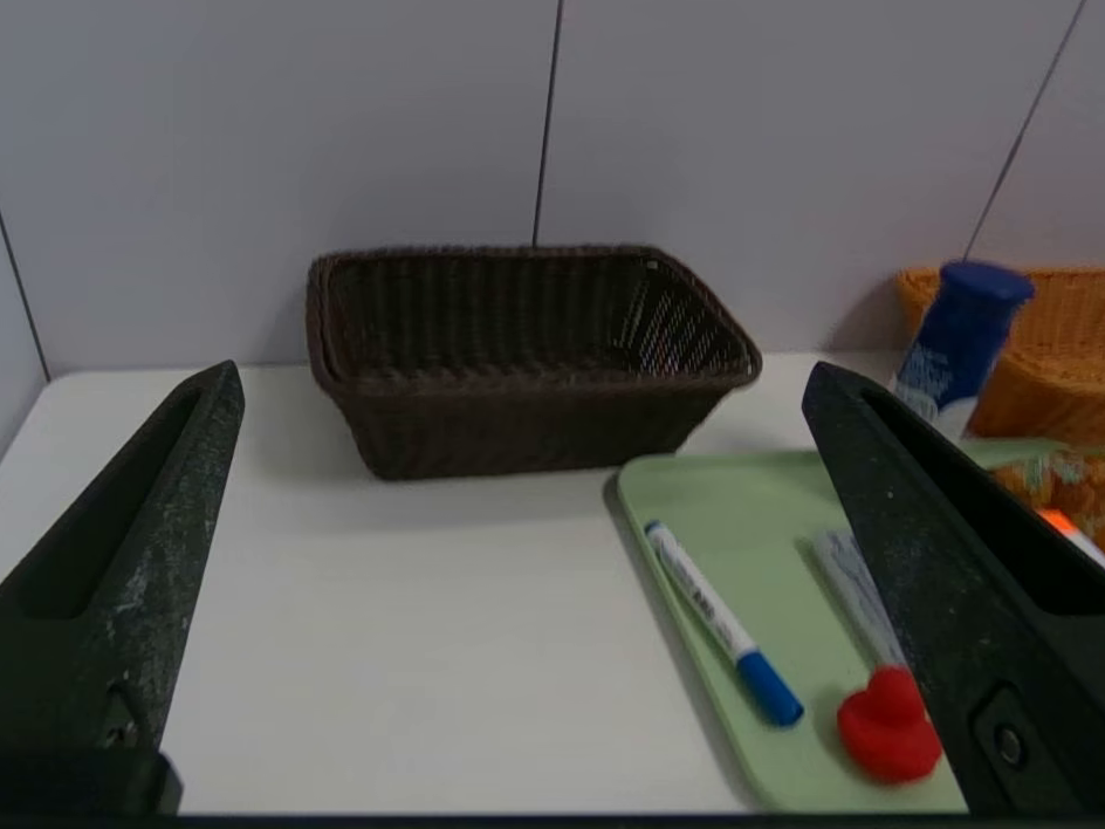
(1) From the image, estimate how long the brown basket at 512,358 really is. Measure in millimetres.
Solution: Approximately 292 millimetres
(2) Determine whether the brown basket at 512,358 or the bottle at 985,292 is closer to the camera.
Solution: The bottle
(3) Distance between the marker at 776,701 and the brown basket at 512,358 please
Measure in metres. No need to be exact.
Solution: Approximately 0.34 metres
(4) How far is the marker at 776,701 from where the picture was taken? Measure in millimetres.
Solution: Approximately 381 millimetres
